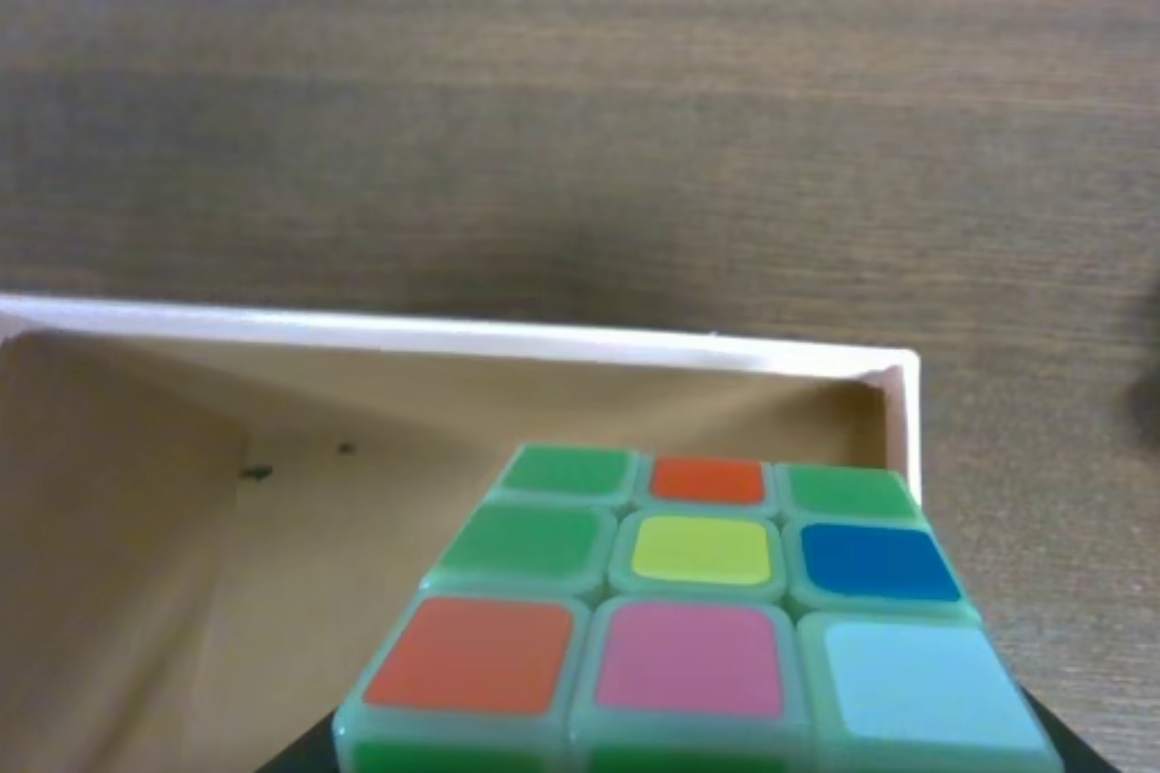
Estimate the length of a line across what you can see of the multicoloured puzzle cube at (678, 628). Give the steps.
True span ≈ 5.9 cm
Opposite edges: (397, 628), (980, 628)
Span in the image = 980 - 397 = 583 px
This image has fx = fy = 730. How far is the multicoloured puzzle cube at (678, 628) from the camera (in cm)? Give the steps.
Distance = focal length × true span / span in the image = 730 × 5.9 / 583 = 7.4 cm
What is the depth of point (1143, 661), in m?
0.217
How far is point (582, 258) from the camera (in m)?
0.257
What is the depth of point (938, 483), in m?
0.233
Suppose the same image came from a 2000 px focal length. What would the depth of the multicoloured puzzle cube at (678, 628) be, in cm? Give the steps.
Distance = focal length × true span / span in the image = 2000 × 5.9 / 583 = 20.2 cm
